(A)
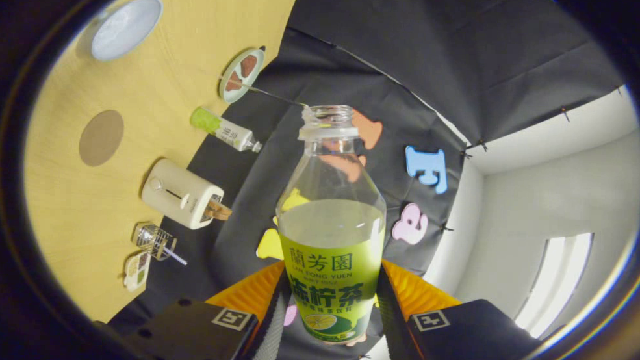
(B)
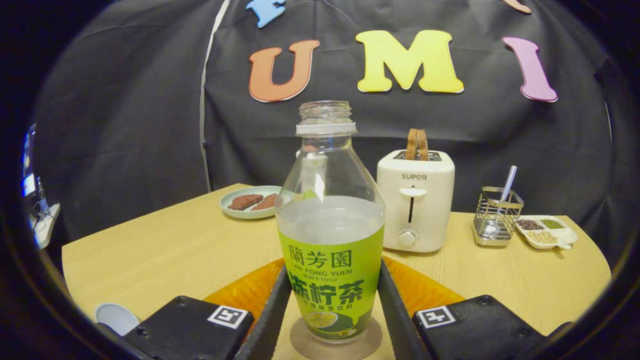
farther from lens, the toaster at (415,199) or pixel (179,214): Pixel (179,214).
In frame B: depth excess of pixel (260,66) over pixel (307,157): 57 cm.
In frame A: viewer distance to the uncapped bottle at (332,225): 10 cm.
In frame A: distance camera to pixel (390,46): 72 cm.
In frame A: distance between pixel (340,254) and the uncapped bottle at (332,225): 2 cm.
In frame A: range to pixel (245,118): 71 cm.
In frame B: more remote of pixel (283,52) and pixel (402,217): Pixel (283,52).
